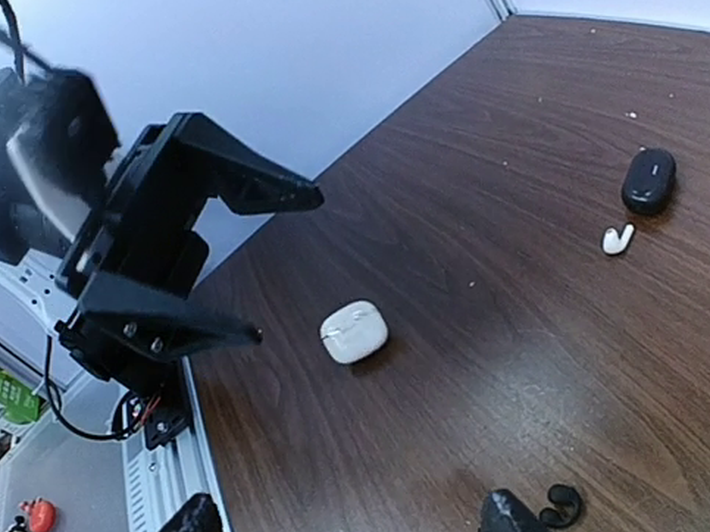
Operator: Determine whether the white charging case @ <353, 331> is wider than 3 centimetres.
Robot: Yes
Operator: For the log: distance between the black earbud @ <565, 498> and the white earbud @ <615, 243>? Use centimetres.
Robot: The 3D distance between the black earbud @ <565, 498> and the white earbud @ <615, 243> comes to 19.1 centimetres.
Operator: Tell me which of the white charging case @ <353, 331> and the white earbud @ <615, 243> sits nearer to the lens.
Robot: Depth-wise, of the white charging case @ <353, 331> and the white earbud @ <615, 243>, the nearer is the white earbud.
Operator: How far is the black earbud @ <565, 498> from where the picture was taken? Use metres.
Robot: The camera is separated from the black earbud @ <565, 498> by 0.243 metres.
